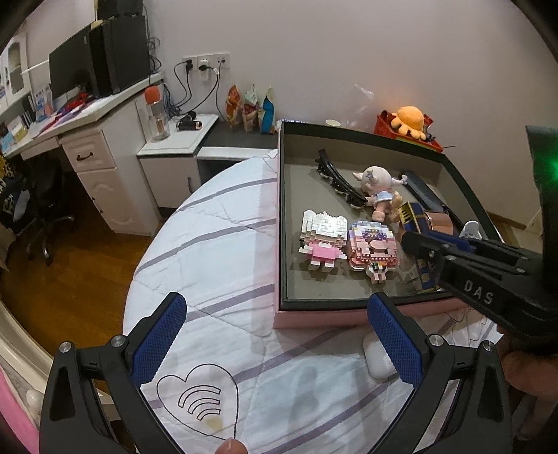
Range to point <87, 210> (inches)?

44.4 in

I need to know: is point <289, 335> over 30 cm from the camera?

nope

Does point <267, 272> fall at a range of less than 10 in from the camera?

yep

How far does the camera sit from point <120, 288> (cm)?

84.1 cm

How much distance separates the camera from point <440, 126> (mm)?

917 mm

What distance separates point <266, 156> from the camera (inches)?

12.2 in

